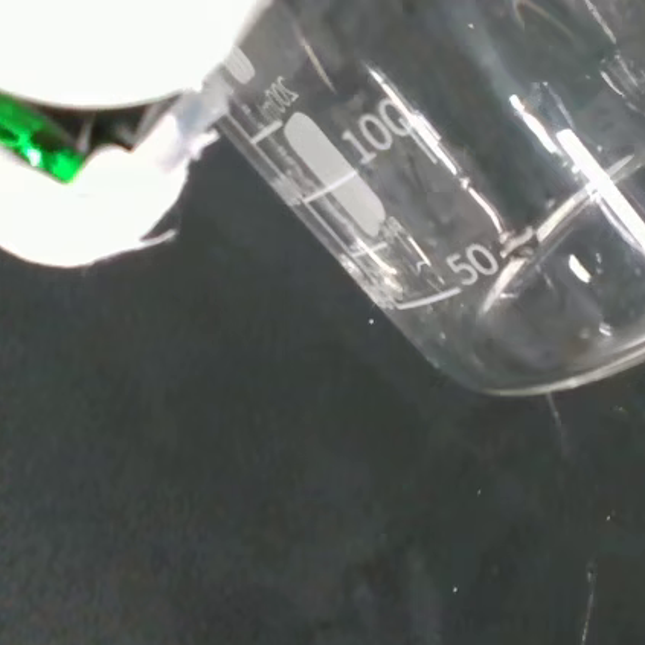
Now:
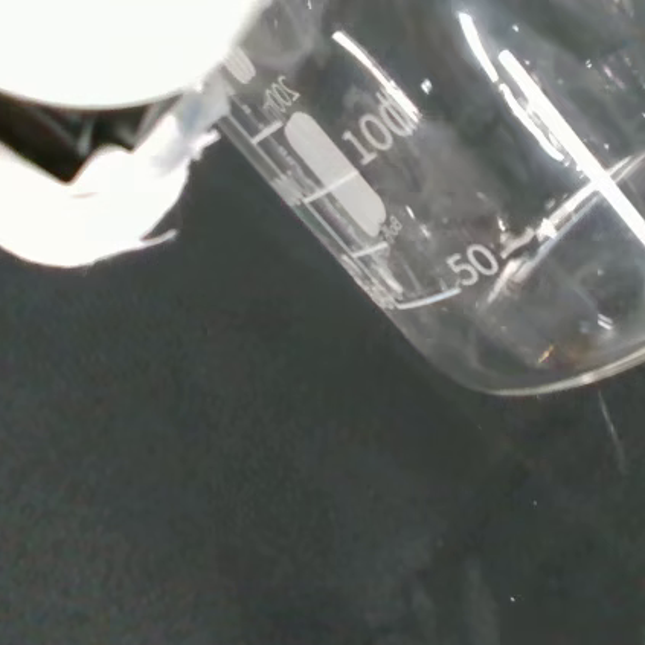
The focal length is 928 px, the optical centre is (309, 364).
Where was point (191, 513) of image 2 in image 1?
[120, 510]
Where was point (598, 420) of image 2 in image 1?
[544, 408]
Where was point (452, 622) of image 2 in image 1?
[393, 615]
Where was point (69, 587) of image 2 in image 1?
out of view
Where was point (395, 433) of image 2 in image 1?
[338, 422]
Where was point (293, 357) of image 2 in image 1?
[231, 342]
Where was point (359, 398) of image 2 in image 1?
[301, 386]
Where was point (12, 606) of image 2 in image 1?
out of view
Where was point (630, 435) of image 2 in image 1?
[575, 421]
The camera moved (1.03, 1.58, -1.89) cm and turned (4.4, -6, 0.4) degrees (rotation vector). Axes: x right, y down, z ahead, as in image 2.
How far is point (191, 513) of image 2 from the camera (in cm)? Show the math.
Same point in image 1: (120, 510)
Lens distortion: small
Without the rotation = (120, 510) rotated by (-4.4, 6, -0.4) degrees = (219, 582)
Parallax in y = 582 - 513 = 69 px
Pixels from centre = 582 - 364 = 218 px
Depth = (focal length * move down - pixels from centre * move ahead) / parallax = (928 * 1.58 - 218 * (-1.89)) / 69 = (1466.24 - (-412.02)) / 69 = 1878.26 / 69 = 27.2 cm
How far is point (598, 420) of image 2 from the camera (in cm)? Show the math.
Same point in image 1: (544, 408)
Lens distortion: small
Without the rotation = (544, 408) rotated by (-4.4, 6, -0.4) degrees = (653, 480)
Parallax in y = 480 - 420 = 60 px
Pixels from centre = 480 - 364 = 116 px
Depth = (focal length * move down - pixels from centre * move ahead) / parallax = (928 * 1.58 - 116 * (-1.89)) / 60 = (1466.24 - (-219.24)) / 60 = 1685.48 / 60 = 28.1 cm
